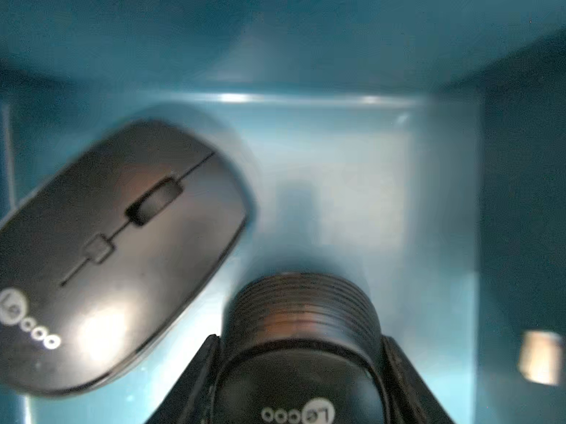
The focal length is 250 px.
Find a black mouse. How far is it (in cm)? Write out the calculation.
Pixel: (93, 267)
Edges: (36, 192), (164, 331)
Apparent span = sqrt((164 - 36)^2 + (331 - 192)^2) = 189 px
True span: about 5.7 cm
Distance = focal length * true span / apparent span = 250 * 5.7 / 189 = 7.5 cm
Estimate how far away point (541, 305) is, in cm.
8.2
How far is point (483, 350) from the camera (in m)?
0.109
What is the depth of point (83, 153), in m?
0.081
